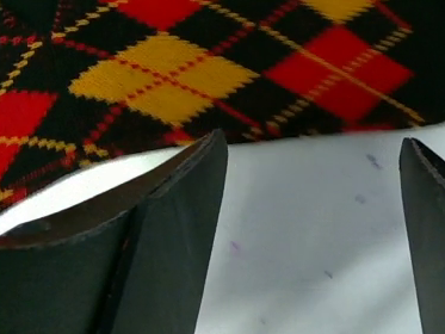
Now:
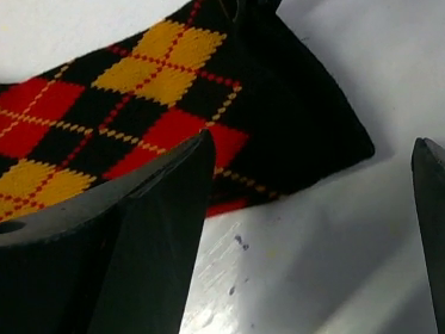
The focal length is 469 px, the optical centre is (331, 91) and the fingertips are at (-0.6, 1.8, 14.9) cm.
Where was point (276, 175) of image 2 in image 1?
[427, 108]
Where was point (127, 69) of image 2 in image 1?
out of view
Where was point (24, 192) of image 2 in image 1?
[165, 69]
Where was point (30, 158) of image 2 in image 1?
[173, 33]
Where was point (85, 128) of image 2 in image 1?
[246, 19]
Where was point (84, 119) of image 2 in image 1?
[243, 10]
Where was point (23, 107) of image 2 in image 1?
out of view
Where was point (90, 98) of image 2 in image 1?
out of view
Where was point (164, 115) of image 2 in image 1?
[328, 29]
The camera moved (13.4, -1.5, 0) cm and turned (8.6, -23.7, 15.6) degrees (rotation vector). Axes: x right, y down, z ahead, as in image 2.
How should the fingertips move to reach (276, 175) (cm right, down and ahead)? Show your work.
Same point in image 1: (427, 108)
Lens distortion: small
With the camera's turn undone = (427, 108) rotated by (-8.6, 23.7, -15.6) degrees = (676, 127)
Shift in x = 676 - 276 = 400 px
Pixels from centre = 676 - 331 = 345 px
Depth = (focal length * move right - pixels from centre * move ahead) / shift = (469 * 13.4 - 345 * 0) / 400 = (6284.6 - 0) / 400 = 6284.6 / 400 = 15.7 cm
Right of the camera = (x - centre x) * depth / focal length = (276 - 331) * 15.7 / 469 = -1.8 cm
Down from the camera = (y - centre y) * depth / focal length = (175 - 91) * 15.7 / 469 = 2.8 cm
Offset = (right, down, depth) - fingertips = (-1.8, 2.8, 15.7) - (-0.6, 1.8, 14.9) = (-1.2, 1.0, 0.8) cm
Between the fingers? maybe
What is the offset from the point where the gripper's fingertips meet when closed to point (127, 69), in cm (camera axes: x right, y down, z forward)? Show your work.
Same point in image 1: out of view, so can't triangulate
Estimated depth ~ 18.5 cm
Right of the camera = (x - centre x) * depth / focal length = (127 - 331) * 18.5 / 469 = -8.0 cm
Down from the camera = (y - centre y) * depth / focal length = (69 - 91) * 18.5 / 469 = -0.9 cm
Offset = (right, down, depth) - fingertips = (-8.0, -0.9, 18.5) - (-0.6, 1.8, 14.9) = (-7.4, -2.7, 3.6) cm
Between the fingers? no
